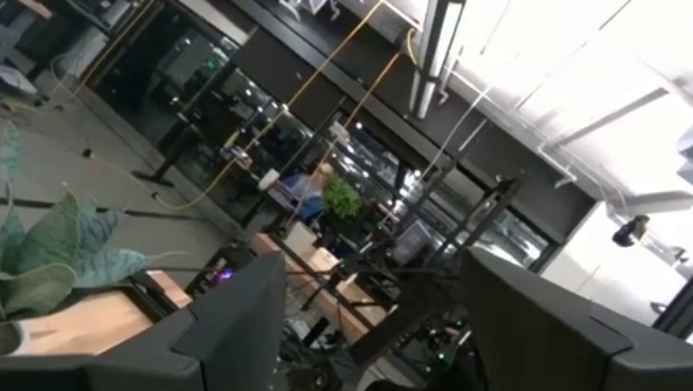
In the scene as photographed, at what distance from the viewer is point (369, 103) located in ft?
15.76

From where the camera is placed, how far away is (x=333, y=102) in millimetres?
4783

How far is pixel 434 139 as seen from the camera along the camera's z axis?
4794 millimetres

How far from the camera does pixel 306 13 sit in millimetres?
4904

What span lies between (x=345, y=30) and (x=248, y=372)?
5.18 meters

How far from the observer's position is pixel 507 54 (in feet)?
12.72

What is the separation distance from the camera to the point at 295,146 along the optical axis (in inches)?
183.04

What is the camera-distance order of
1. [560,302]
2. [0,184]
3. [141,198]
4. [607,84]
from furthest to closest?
[141,198] → [607,84] → [0,184] → [560,302]

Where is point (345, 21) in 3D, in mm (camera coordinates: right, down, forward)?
(-10, -1941, 4921)

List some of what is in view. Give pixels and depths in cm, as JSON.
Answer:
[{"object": "potted plant", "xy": [4, 276], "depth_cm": 35.3}]

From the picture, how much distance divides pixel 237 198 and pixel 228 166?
34.8 centimetres

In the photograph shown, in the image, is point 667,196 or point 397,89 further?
point 397,89

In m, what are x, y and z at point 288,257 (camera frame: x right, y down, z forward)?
(-0.283, 0.298, 2.147)

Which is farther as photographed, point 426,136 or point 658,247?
point 426,136

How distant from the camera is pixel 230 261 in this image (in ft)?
9.14

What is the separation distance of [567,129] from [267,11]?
131.82 inches

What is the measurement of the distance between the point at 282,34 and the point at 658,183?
3.92 m

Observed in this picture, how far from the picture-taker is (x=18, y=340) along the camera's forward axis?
16.34 inches
